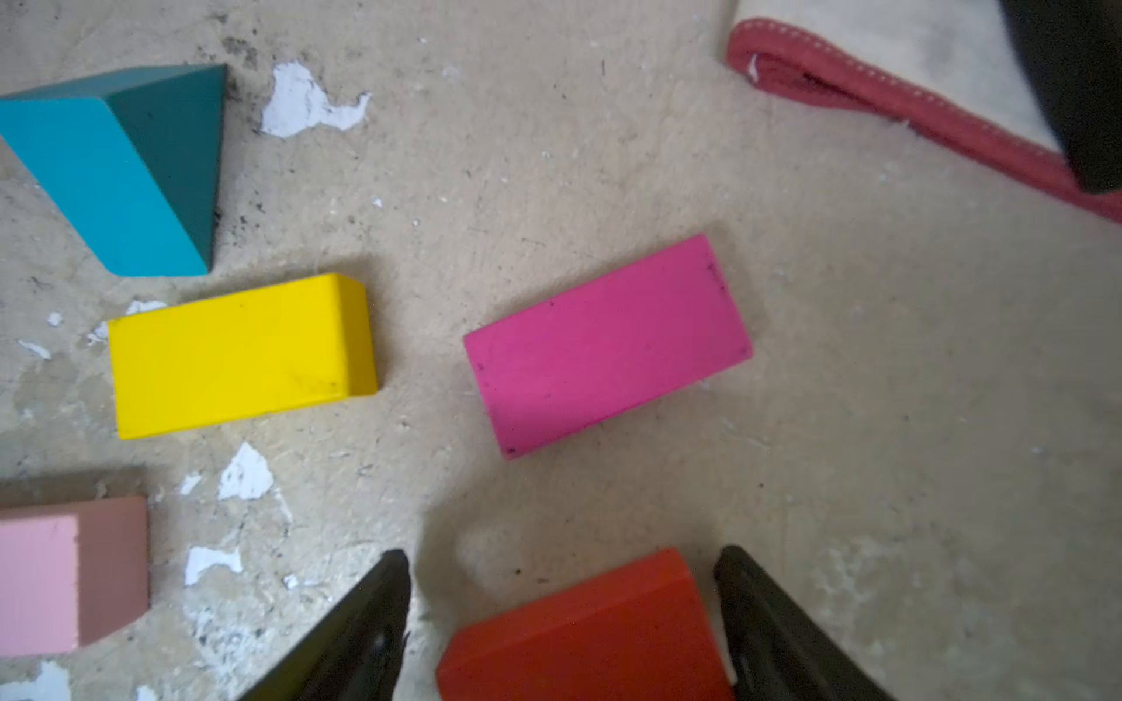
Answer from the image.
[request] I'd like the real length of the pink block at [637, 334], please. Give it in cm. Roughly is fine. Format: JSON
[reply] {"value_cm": 6}
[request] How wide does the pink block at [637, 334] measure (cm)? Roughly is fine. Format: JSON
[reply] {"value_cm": 3}
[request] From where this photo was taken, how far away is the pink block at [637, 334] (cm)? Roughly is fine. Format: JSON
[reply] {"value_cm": 9}
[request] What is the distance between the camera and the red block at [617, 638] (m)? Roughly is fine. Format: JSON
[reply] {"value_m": 0.08}
